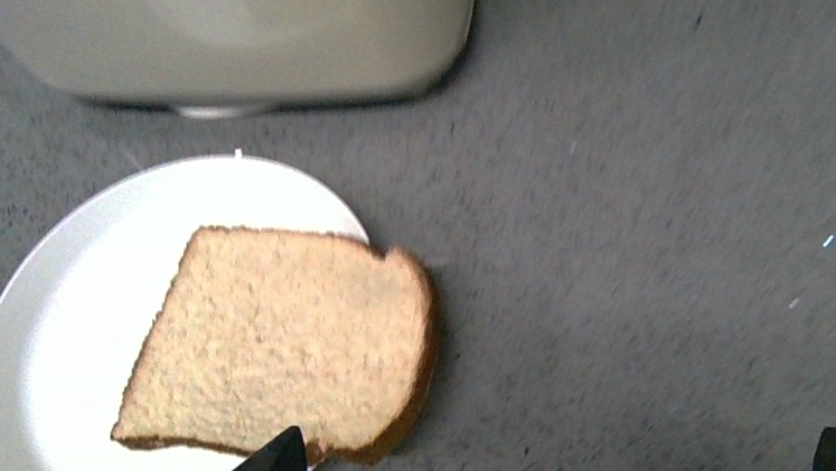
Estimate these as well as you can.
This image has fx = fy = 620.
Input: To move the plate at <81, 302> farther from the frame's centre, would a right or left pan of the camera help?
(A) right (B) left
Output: (A) right
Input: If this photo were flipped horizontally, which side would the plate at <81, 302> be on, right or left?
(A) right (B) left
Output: (A) right
